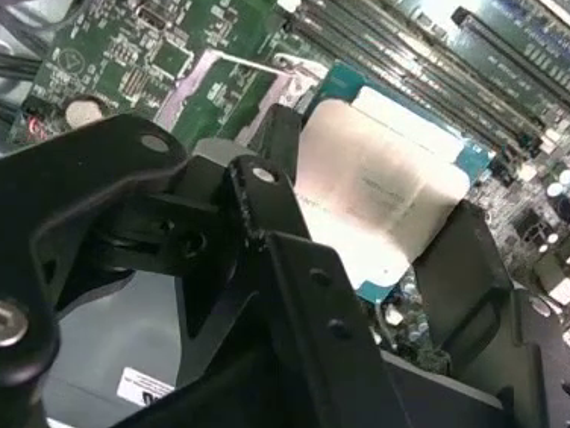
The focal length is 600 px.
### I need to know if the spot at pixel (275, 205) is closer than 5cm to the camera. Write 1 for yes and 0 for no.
0

